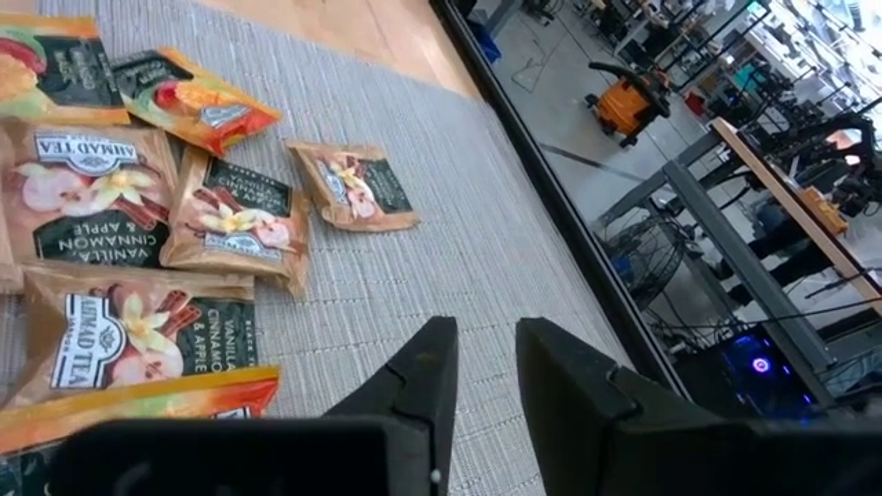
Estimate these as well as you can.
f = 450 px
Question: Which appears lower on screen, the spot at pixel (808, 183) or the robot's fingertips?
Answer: the robot's fingertips

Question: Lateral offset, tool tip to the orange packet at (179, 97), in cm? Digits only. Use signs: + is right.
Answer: -14.7

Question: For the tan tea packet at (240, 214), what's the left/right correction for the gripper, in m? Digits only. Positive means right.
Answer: -0.108

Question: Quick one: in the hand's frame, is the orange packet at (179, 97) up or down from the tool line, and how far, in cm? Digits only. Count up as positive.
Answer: 5.0

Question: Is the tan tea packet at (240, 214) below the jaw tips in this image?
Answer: no

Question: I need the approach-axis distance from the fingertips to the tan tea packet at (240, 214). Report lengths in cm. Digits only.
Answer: 10.8

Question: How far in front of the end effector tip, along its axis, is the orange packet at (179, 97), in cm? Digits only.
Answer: 14.5

